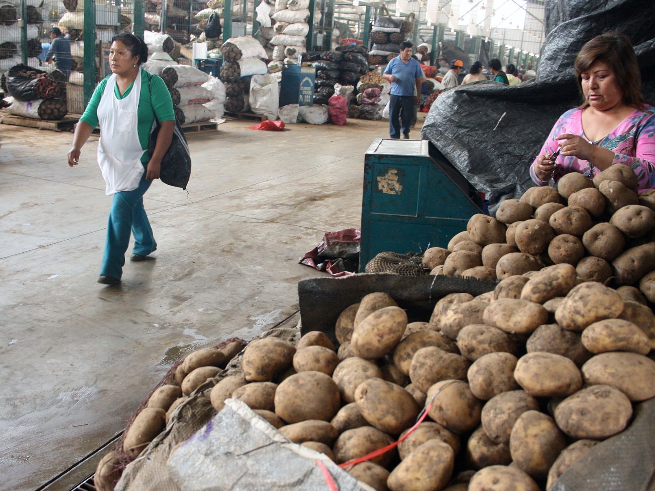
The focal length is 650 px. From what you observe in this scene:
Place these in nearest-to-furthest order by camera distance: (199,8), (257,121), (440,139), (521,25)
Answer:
(440,139) < (257,121) < (199,8) < (521,25)

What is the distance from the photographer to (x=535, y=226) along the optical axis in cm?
246

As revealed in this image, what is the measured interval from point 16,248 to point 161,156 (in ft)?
4.99

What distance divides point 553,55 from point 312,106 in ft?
33.8

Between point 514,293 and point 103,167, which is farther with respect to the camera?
point 103,167

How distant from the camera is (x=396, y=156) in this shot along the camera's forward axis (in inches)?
163

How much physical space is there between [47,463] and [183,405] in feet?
2.82

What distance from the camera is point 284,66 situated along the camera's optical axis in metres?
14.7

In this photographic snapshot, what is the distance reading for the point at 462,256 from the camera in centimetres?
263

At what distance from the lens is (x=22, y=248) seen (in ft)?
16.0

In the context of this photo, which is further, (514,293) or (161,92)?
(161,92)

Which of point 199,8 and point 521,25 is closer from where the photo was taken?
point 199,8

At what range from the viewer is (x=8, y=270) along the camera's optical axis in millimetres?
4405

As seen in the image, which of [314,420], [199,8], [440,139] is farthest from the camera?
[199,8]

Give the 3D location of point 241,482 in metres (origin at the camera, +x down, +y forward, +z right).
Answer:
(0.58, 1.57, -0.21)

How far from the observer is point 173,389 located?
2384mm

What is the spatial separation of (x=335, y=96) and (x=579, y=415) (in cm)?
1347

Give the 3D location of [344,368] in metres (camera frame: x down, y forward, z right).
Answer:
(0.38, 2.03, 0.05)

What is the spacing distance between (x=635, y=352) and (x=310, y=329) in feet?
3.77

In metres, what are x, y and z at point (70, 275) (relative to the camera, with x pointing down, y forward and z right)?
(0.21, 4.40, -1.77)

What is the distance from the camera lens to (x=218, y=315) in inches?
156

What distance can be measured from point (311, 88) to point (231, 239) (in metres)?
9.29

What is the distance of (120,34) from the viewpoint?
4.06m
